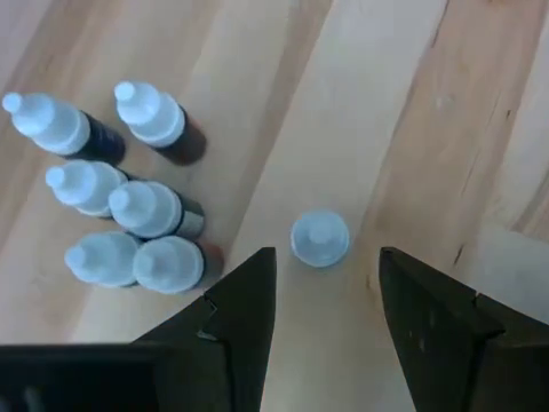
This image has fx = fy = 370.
1. How far off is the cap seen at column 168, row 258 from the fingertips in each gripper direction?
Left: 49 mm / up: 3 mm / forward: 1 mm.
2. Say the move that gets the fingers lined up with the small white-capped bottle seen at column 81, row 181.
Left: 75 mm / up: 24 mm.
